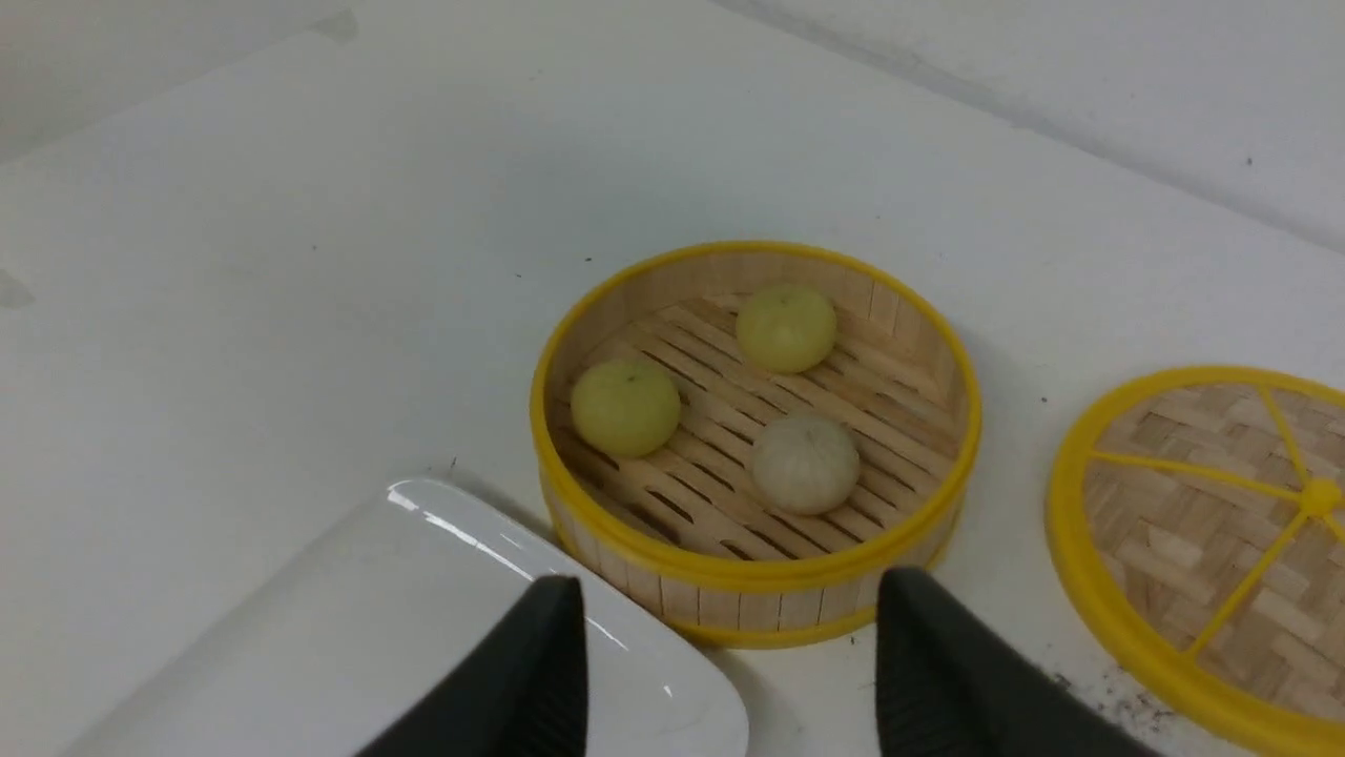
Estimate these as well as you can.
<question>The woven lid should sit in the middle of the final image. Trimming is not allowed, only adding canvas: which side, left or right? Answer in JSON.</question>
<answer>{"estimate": "right"}</answer>
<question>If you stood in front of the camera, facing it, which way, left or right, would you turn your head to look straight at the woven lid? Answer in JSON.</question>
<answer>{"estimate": "left"}</answer>
